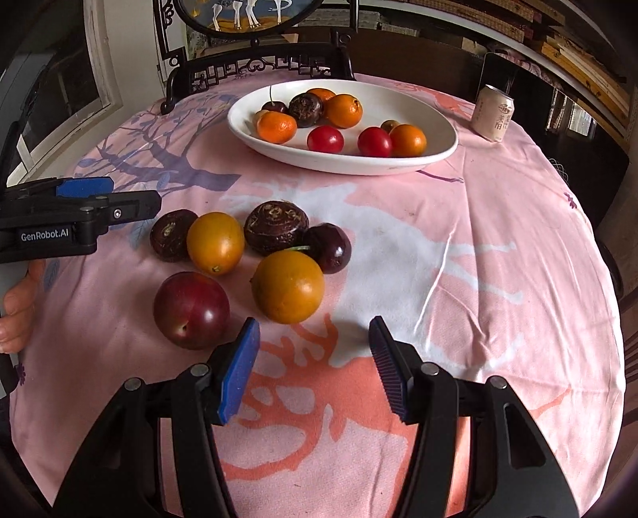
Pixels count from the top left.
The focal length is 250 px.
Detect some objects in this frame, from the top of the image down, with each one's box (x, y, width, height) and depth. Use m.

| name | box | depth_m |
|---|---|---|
| black wooden chair | [153, 0, 206, 114] | 0.375 |
| white oval plate | [227, 79, 231, 96] | 0.293 |
| beige drink can | [471, 85, 43, 57] | 0.250 |
| orange fruit | [307, 88, 28, 15] | 0.240 |
| orange fruit | [324, 94, 39, 35] | 0.224 |
| dark purple cherry | [262, 101, 26, 13] | 0.232 |
| orange fruit | [256, 111, 41, 33] | 0.201 |
| orange fruit | [389, 124, 38, 34] | 0.190 |
| red cherry tomato | [307, 126, 37, 27] | 0.189 |
| red cherry tomato | [358, 127, 34, 30] | 0.188 |
| orange fruit | [186, 212, 59, 64] | 0.126 |
| dark purple cherry | [299, 223, 53, 51] | 0.134 |
| orange fruit | [250, 250, 75, 74] | 0.111 |

